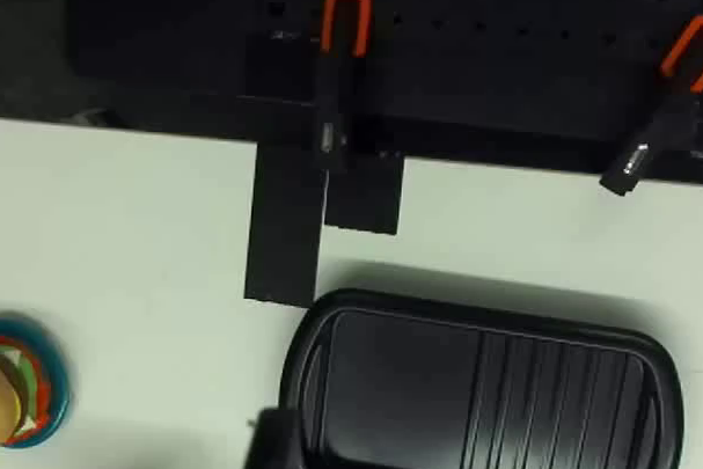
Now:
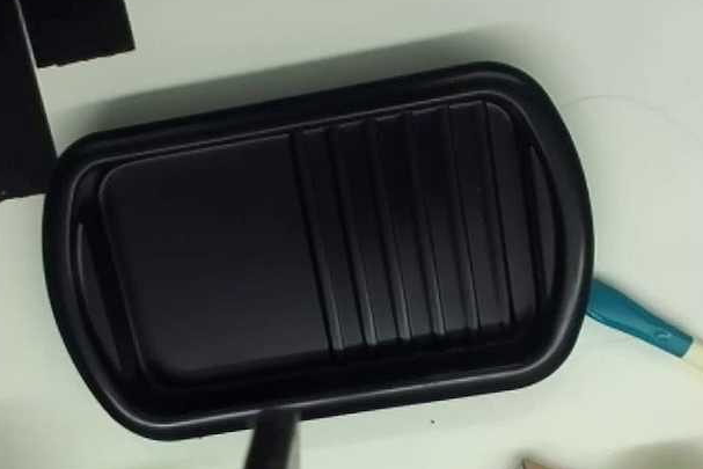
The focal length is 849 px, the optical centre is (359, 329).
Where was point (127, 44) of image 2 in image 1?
[392, 230]
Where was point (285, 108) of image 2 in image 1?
[489, 316]
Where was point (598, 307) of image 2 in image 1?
out of view
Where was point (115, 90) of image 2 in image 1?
[371, 257]
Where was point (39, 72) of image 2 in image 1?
[325, 227]
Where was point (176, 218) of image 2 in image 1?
[382, 354]
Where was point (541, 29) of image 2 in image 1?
[684, 316]
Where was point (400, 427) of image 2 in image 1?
out of view
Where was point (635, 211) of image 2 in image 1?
out of view
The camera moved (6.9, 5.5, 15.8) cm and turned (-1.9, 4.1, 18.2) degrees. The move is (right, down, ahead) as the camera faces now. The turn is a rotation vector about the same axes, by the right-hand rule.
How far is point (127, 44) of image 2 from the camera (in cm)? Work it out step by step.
In image 1: (392, 230)
Lens distortion: small
Corrected for the turn = (392, 230) rotated by (1.9, -4.1, -18.2) degrees = (295, 206)
Shift in x = 295 - 127 = 168 px
Pixels from centre = 295 - 359 = -64 px
Depth = (focal length * move right - pixels from centre * move ahead) / shift = (849 * 6.9 - (-64) * 15.8) / 168 = (5858.1 - (-1011.2)) / 168 = 6869.3 / 168 = 40.9 cm
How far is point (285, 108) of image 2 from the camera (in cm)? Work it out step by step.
In image 1: (489, 316)
Lens distortion: small
Corrected for the turn = (489, 316) rotated by (1.9, -4.1, -18.2) degrees = (414, 258)
Shift in y = 258 - 108 = 150 px
Pixels from centre = 258 - 329 = -71 px
Depth = (focal length * move down - pixels from centre * move ahead) / shift = (849 * 5.5 - (-71) * 15.8) / 150 = (4669.5 - (-1121.8)) / 150 = 5791.3 / 150 = 38.6 cm
